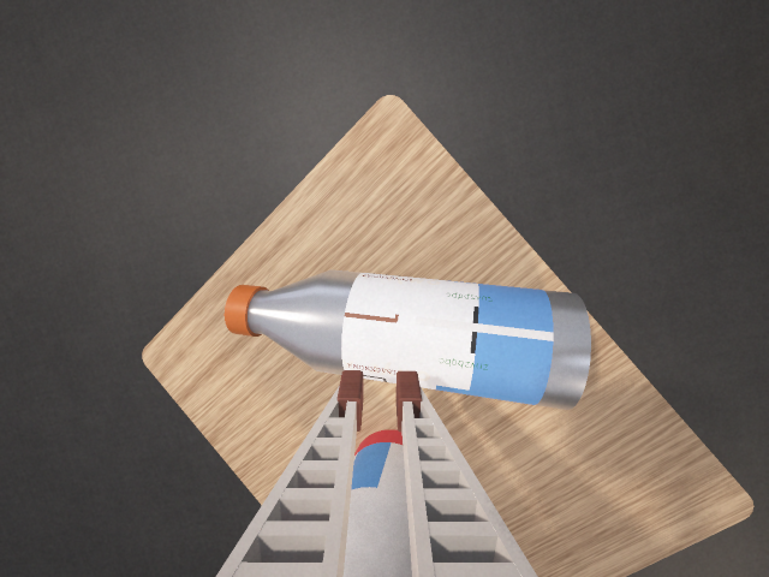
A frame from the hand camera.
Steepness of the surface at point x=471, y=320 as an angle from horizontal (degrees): 32
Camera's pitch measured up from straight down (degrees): 14
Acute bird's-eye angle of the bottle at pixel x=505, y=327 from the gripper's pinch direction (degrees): 4
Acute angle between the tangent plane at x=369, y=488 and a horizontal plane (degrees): 90
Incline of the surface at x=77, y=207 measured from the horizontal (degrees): 0
